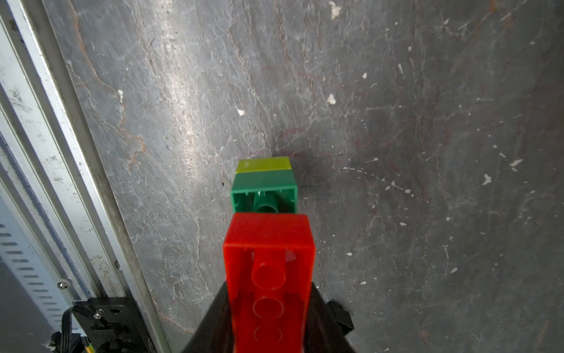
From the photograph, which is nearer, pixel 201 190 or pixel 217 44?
pixel 217 44

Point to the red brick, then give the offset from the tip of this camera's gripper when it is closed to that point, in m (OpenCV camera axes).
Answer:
(268,244), offset (-0.002, -0.030, -0.030)

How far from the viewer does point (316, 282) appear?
9.26 inches

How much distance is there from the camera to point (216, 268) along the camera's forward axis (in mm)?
224

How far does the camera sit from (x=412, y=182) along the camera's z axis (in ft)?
0.594

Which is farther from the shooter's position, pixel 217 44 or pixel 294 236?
pixel 217 44

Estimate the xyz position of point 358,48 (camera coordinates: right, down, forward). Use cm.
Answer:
(6.1, -8.4, 13.8)

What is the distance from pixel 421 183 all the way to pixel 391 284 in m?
0.128

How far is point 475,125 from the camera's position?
16.0 centimetres

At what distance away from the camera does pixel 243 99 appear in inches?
5.92

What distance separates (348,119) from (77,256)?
30.3cm

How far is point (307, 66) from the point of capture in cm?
14.2

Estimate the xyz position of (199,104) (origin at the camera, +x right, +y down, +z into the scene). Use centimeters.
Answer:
(-5.6, -5.2, 15.2)

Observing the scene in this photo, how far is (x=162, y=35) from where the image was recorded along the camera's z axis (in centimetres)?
13.4

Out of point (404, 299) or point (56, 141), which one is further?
point (404, 299)

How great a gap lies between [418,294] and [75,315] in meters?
0.410

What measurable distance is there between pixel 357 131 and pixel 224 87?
0.357 feet

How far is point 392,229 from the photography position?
8.02 inches
